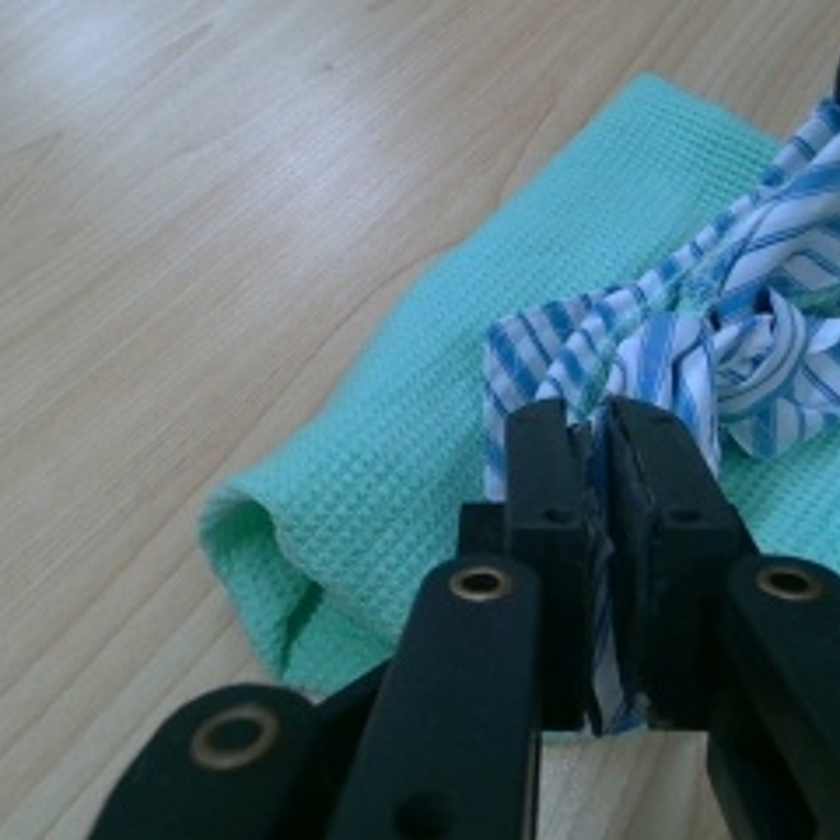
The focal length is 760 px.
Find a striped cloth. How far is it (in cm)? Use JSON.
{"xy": [750, 334], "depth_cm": 14.1}
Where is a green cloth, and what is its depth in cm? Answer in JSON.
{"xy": [330, 523], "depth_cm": 13.5}
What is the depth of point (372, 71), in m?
0.261
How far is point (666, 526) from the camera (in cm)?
7.5
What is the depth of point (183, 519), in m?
0.176
